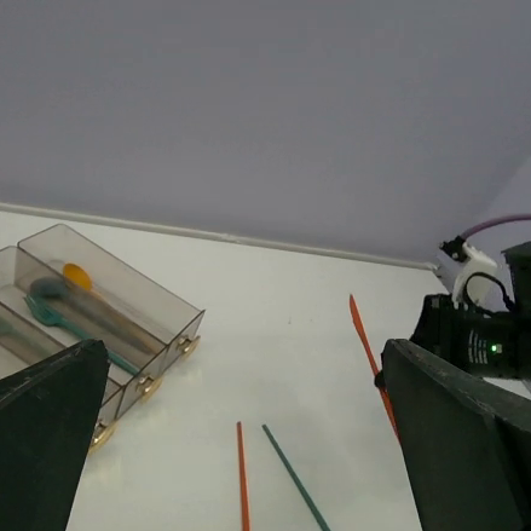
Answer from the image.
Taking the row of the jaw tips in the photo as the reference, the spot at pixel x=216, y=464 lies below it.
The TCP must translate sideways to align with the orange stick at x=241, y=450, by 1.7 centimeters left.
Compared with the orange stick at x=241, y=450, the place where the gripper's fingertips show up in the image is higher.
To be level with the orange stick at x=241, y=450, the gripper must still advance 11.8 centimeters.
